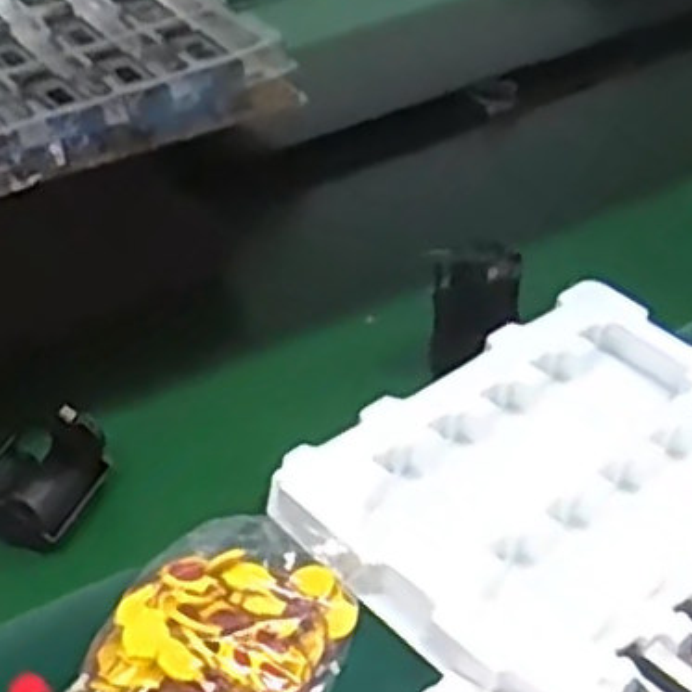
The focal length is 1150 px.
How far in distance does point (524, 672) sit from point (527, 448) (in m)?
0.143

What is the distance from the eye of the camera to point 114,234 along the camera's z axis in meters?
0.755

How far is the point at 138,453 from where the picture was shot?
1.996 ft

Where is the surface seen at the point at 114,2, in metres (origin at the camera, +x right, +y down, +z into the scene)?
(-0.191, -0.275, 0.978)

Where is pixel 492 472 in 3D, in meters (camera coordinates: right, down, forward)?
(0.074, 0.065, 0.588)

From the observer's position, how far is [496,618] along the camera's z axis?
0.516 metres

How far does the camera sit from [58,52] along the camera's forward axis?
0.896 metres

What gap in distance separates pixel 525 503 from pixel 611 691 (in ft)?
0.390

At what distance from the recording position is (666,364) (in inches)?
25.40

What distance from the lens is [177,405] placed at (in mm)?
642

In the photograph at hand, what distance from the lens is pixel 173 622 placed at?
1.570ft

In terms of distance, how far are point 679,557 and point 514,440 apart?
104mm

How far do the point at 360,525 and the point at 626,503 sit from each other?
132 mm

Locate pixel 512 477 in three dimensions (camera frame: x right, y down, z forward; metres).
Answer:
(0.083, 0.068, 0.584)

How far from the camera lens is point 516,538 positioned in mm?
554

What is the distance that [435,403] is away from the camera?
2.009 ft
